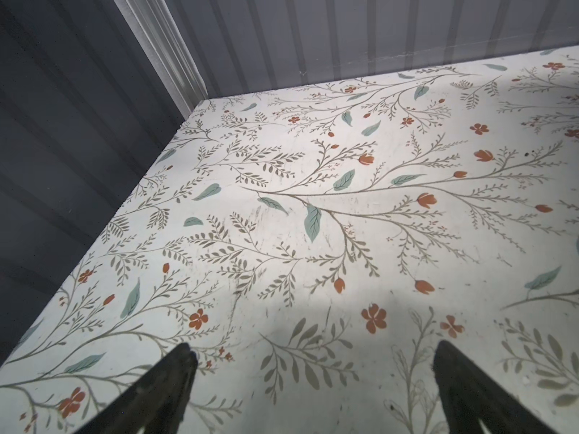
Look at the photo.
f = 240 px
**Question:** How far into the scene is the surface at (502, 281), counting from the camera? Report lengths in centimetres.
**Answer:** 14.5

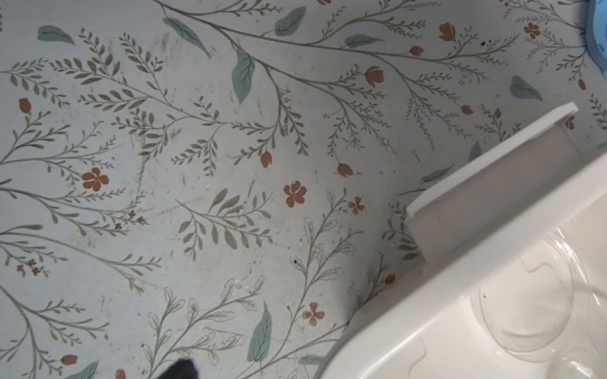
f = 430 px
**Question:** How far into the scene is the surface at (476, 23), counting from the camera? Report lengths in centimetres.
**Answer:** 33.6

